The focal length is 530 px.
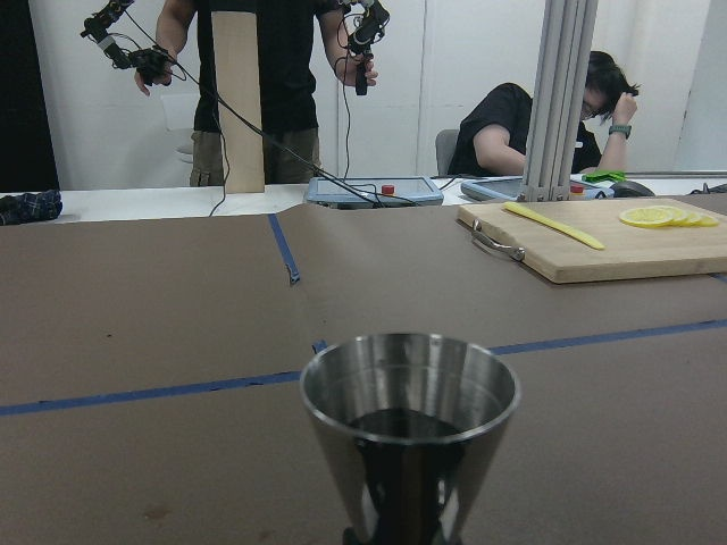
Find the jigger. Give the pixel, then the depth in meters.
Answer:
(409,421), 0.199 meters

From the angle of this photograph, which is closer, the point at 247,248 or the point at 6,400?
the point at 6,400

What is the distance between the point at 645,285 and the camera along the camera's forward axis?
0.490 metres

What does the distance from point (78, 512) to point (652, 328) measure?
0.396 metres

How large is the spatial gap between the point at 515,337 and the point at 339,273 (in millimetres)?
184

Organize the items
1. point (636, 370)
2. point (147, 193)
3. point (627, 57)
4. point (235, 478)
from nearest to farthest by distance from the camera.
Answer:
point (235, 478) → point (636, 370) → point (147, 193) → point (627, 57)

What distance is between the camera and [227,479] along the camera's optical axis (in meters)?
0.251

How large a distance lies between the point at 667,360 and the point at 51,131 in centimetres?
248.3

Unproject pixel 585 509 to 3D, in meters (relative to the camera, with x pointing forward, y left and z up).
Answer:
(0.237, -0.100, -0.105)

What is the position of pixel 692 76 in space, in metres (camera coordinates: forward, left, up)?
(2.203, -1.377, 0.835)

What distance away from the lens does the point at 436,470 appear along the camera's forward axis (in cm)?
15.2

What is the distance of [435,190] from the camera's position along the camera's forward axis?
1189 mm

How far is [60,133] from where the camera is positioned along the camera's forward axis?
222.6 cm

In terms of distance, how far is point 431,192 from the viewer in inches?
45.96

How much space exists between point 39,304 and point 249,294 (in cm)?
16.8

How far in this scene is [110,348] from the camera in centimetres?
36.6

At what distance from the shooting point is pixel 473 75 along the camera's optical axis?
2.644m

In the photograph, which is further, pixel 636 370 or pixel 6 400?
pixel 636 370
